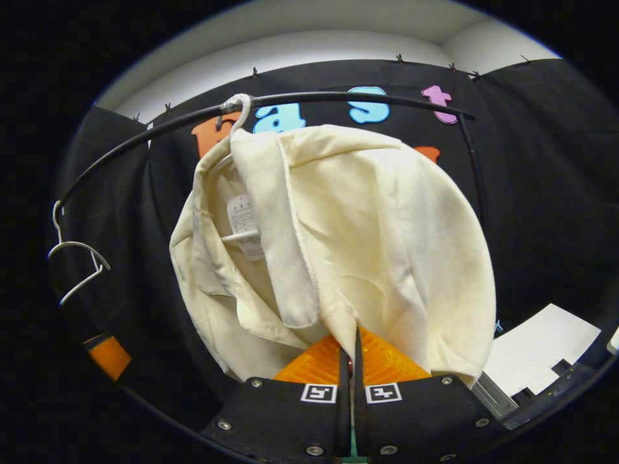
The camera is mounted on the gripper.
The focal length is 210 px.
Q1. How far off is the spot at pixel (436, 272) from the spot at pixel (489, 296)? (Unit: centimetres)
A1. About 4.9 centimetres apart.

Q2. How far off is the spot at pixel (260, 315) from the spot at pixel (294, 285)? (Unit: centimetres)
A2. About 11.6 centimetres apart.

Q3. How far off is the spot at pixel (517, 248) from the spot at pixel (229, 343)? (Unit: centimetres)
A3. About 140.2 centimetres apart.

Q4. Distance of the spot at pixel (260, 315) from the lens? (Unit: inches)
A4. Close to 8.6 inches.

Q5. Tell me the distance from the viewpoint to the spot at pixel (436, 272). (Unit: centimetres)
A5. It's roughly 11.8 centimetres from the lens.

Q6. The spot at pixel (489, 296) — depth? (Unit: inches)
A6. Close to 3.8 inches.

